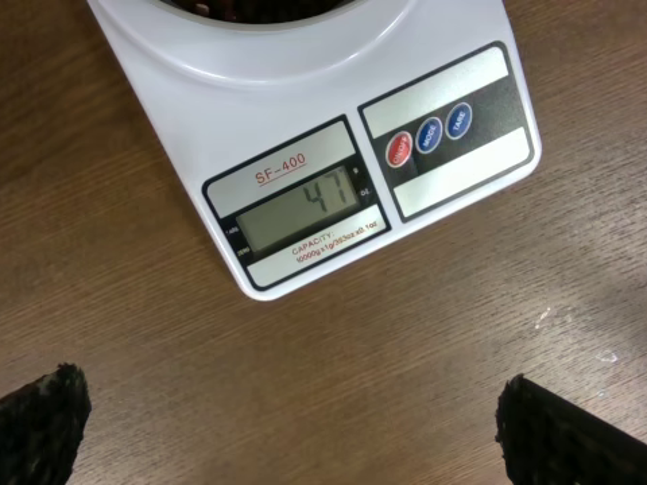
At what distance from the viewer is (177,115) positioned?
171 mm

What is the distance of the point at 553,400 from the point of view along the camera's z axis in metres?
0.08

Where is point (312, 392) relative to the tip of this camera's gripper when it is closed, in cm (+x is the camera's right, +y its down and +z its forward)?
(0.0, 4.3, 13.0)

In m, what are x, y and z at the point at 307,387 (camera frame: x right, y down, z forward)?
(-0.008, 0.074, 0.224)

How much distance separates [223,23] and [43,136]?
9.9cm

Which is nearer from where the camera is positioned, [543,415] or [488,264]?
[543,415]

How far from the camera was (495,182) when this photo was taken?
0.20 meters

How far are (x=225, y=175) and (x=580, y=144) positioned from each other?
0.17m

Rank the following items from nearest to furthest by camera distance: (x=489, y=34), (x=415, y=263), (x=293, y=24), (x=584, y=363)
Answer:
(x=293, y=24) < (x=489, y=34) < (x=415, y=263) < (x=584, y=363)

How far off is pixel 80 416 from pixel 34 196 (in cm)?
13.8

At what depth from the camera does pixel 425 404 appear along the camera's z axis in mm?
234

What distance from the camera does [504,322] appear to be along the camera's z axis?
0.764 feet

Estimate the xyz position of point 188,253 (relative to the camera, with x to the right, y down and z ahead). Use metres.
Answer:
(-0.065, 0.005, 0.205)

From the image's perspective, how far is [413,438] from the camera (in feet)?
0.78

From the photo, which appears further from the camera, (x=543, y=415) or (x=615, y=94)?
(x=615, y=94)

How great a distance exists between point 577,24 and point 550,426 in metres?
0.21

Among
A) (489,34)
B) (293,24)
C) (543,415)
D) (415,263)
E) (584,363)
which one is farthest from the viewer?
(584,363)

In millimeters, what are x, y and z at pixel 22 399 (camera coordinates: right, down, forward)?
(-54, 28, 76)

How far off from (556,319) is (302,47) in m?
0.19

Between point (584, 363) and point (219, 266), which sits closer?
point (219, 266)

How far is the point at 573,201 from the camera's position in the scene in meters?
0.23

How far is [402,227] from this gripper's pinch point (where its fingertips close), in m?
0.12

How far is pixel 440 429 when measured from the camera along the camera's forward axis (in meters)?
0.24

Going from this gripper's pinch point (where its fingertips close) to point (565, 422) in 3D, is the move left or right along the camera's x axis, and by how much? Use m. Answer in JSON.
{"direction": "right", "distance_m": 0.048}

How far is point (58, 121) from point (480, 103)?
0.610 ft

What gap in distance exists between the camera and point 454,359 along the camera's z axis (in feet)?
0.76

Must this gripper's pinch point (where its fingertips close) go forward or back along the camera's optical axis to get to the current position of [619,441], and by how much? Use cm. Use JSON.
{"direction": "back", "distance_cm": 2.5}
